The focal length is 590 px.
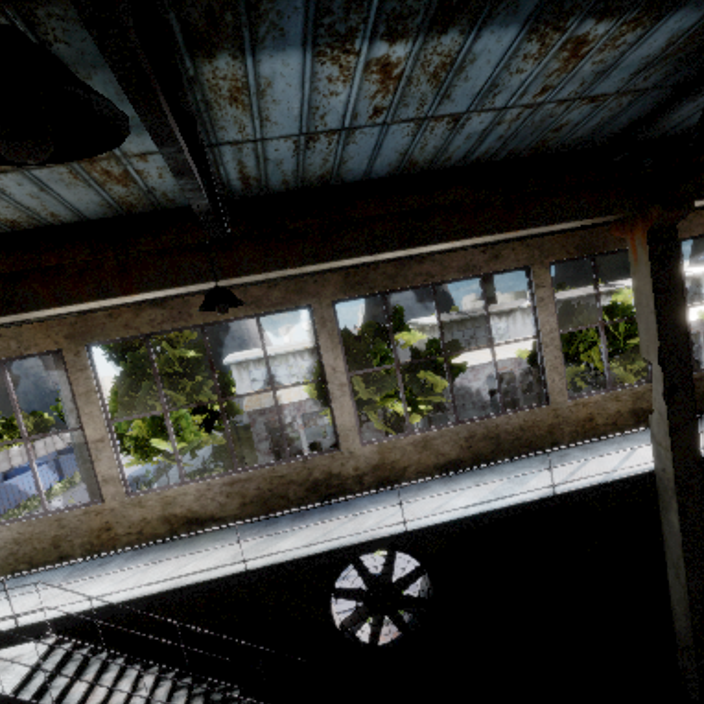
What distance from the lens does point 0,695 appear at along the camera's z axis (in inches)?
222

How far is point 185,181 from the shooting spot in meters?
5.11

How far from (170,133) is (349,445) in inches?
284

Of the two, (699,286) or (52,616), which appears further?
(699,286)

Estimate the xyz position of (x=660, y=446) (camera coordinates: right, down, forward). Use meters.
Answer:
(4.55, 1.41, 8.22)

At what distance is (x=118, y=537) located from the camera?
10087 mm

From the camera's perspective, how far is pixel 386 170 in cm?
1040

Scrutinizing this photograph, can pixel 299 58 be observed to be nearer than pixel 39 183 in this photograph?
Yes

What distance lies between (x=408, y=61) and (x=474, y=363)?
1069 inches

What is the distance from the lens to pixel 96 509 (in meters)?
10.1

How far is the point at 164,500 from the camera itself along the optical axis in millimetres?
10187

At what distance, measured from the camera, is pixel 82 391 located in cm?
1010

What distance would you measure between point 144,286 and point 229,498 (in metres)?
4.50

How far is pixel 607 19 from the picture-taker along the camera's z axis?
6.65 metres

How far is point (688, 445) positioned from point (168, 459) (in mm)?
22047

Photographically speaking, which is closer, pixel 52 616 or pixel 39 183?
pixel 52 616

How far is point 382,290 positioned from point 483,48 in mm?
4523

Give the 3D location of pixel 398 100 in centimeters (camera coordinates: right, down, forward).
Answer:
(62, -300, 776)

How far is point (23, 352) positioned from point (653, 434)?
9.93m

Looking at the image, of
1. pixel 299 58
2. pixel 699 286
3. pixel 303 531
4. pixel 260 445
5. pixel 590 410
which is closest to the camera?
pixel 299 58

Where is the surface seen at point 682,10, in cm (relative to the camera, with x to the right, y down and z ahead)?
(361, -363, 672)

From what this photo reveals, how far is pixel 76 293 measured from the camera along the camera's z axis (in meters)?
7.19

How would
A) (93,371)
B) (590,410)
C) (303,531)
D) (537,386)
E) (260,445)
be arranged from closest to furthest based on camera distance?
(303,531), (93,371), (590,410), (260,445), (537,386)
